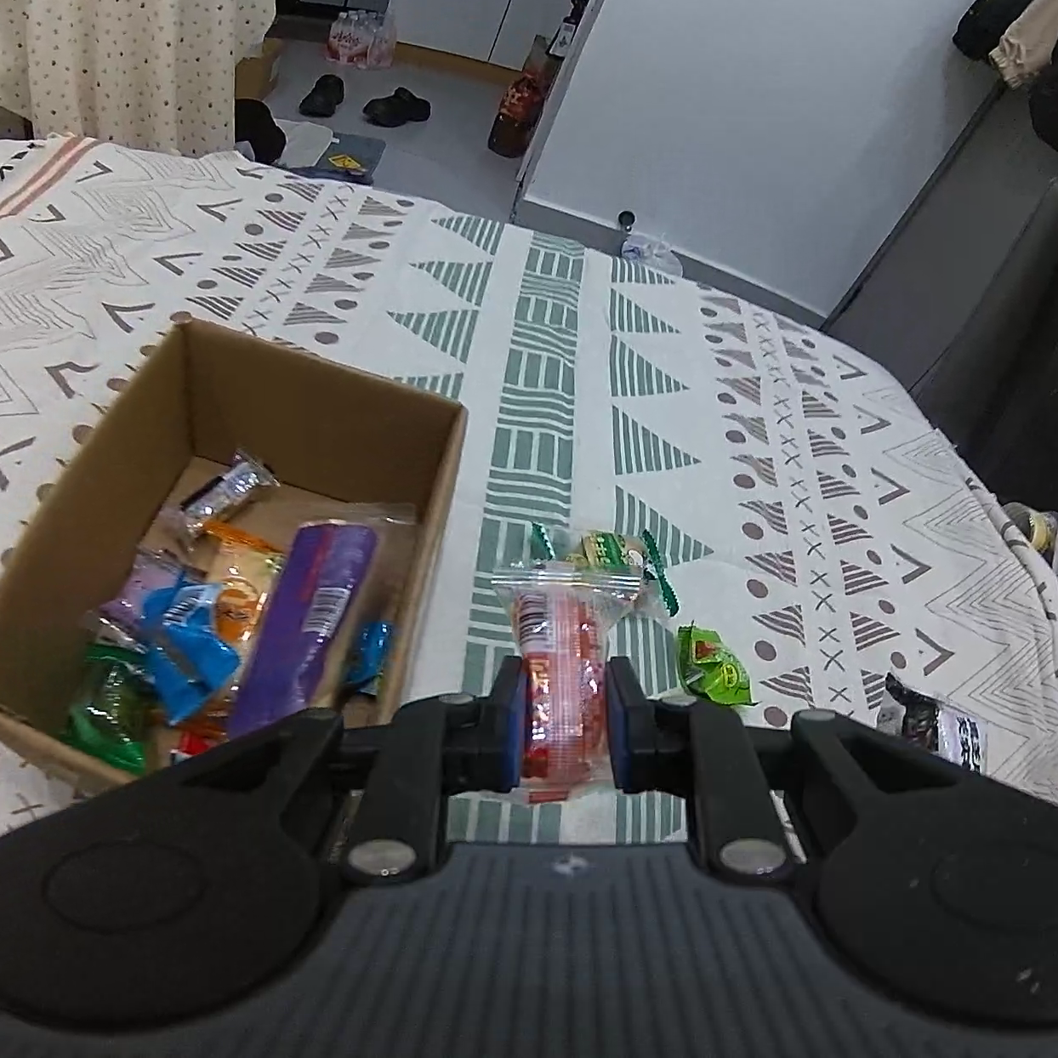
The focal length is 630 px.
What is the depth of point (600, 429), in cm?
44.7
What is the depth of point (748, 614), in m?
0.393
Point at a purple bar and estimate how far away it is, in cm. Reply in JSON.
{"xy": [328, 560], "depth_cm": 25.0}
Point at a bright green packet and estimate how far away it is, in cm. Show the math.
Position in the image: (711, 672)
Edges: (678, 667), (741, 663)
Span in the image = √((741 − 678)² + (667 − 663)²) = 63 px
Real span ≈ 3.6 cm
Distance from the camera = focal length × real span ÷ span in the image = 630 × 3.6 ÷ 63 = 36.0 cm
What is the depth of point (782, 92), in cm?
114.5
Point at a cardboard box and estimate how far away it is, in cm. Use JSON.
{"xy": [343, 434], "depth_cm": 29.3}
